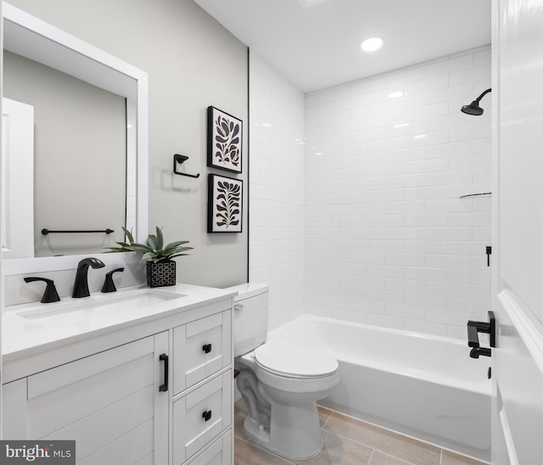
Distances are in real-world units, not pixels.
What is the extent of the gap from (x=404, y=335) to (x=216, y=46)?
2608mm

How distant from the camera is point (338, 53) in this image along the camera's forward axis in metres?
2.49

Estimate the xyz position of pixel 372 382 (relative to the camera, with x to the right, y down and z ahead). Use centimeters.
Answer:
(68, 100, 213)

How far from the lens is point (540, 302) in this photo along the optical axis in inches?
14.5

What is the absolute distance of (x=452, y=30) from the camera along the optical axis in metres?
2.22

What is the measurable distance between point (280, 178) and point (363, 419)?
1.94m

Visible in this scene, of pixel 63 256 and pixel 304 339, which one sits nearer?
pixel 63 256

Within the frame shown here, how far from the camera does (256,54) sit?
254 centimetres

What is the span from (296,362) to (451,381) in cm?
95

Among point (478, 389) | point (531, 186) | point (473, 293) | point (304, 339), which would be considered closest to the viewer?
point (531, 186)

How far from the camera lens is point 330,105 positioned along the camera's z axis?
3.05 meters

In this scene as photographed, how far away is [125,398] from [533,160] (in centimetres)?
118

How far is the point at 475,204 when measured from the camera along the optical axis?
7.96ft

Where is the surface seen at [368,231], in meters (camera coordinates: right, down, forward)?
(0.87, -0.01, 2.86)

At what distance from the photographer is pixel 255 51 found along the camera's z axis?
2508 millimetres

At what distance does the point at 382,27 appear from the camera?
2.19 m

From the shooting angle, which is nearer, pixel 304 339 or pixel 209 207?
pixel 209 207

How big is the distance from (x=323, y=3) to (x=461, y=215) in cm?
180

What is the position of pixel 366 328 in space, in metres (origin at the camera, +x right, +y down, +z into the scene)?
(0.83, 0.84, 2.79)

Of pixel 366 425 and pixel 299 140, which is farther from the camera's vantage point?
pixel 299 140

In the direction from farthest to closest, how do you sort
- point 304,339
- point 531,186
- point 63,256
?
point 304,339 > point 63,256 > point 531,186

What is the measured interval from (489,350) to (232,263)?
1716 millimetres

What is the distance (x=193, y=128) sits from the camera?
197 centimetres
